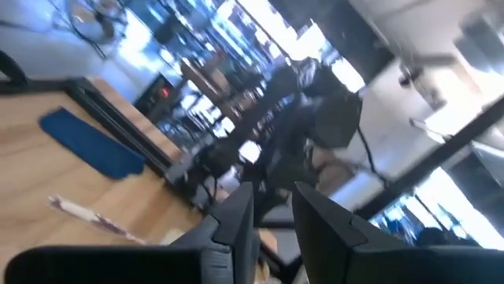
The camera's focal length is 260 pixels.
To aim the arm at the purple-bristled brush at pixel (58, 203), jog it 31 centimeters to the left and 16 centimeters down.
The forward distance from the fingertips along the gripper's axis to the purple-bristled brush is 23 centimeters.
